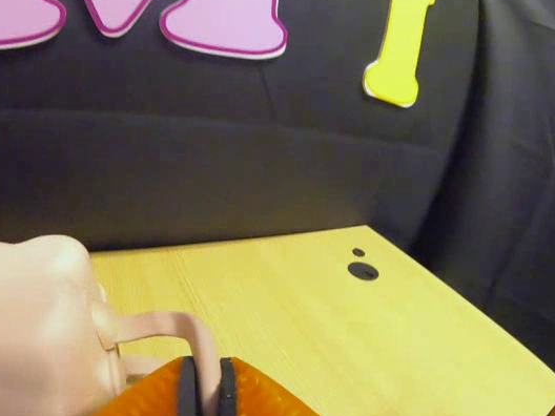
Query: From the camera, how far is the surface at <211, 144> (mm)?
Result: Somewhere near 421 millimetres.
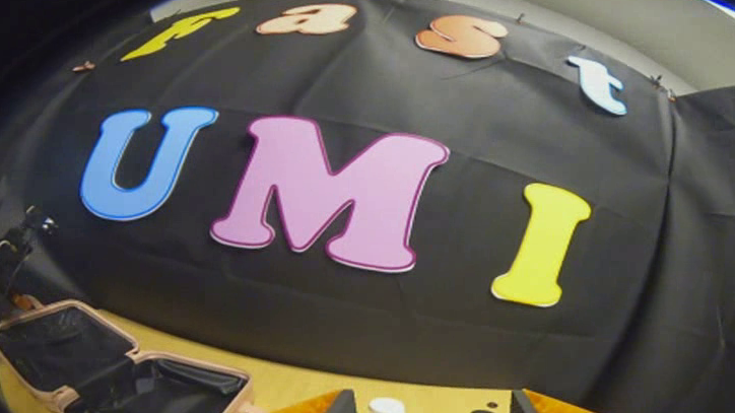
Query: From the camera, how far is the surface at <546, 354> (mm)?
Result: Somewhere near 564 millimetres.
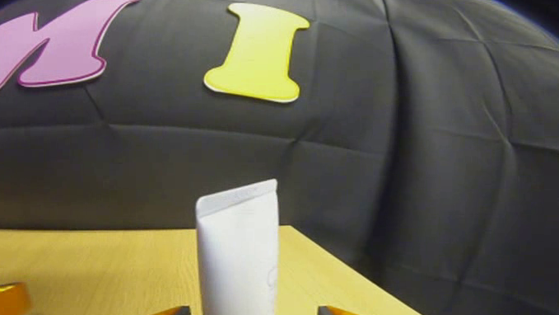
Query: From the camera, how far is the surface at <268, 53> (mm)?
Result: Somewhere near 438 millimetres.
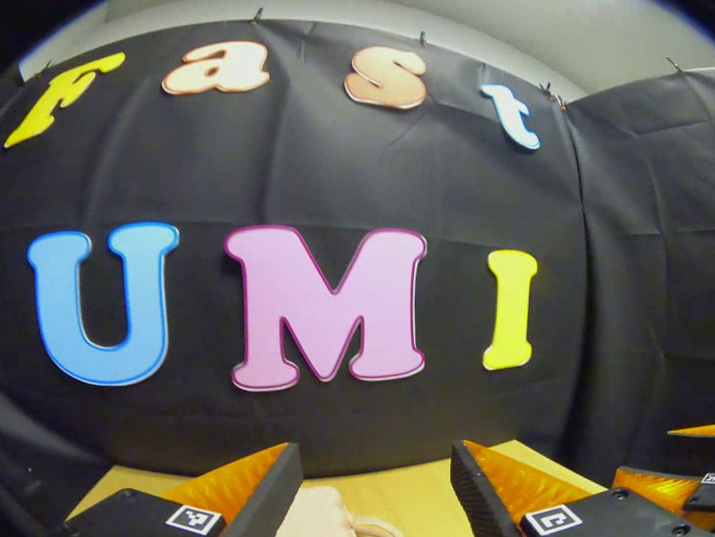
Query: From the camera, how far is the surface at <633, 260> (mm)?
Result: Somewhere near 686 millimetres.
